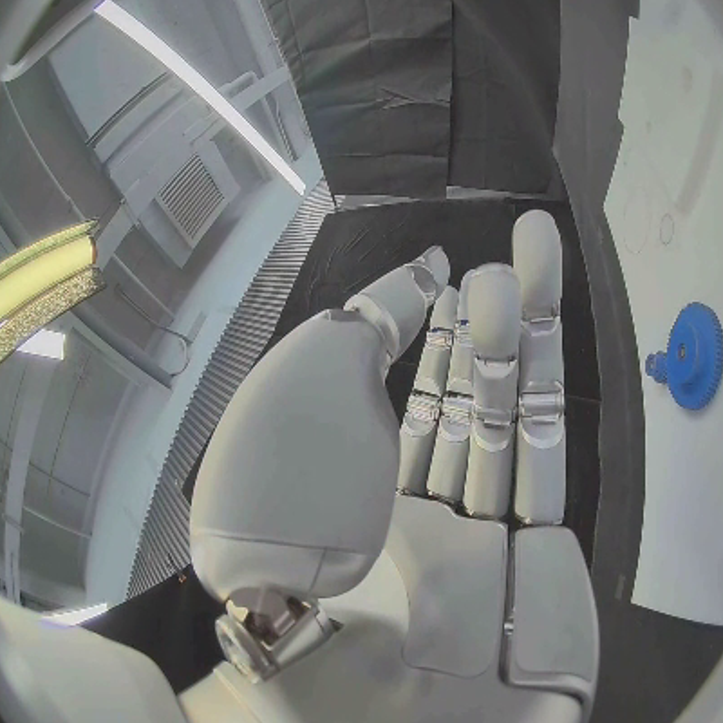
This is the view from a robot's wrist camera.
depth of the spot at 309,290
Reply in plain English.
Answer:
I'd estimate 4.4 ft.
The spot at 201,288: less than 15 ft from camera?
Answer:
yes
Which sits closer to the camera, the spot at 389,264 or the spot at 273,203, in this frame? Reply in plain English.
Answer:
The spot at 389,264 sits closer.
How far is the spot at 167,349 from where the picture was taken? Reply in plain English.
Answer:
About 5.7 ft from the camera.
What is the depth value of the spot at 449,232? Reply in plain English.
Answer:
About 3.6 ft from the camera.
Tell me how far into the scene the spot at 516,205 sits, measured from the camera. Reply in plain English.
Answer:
Its depth is about 3.3 ft.
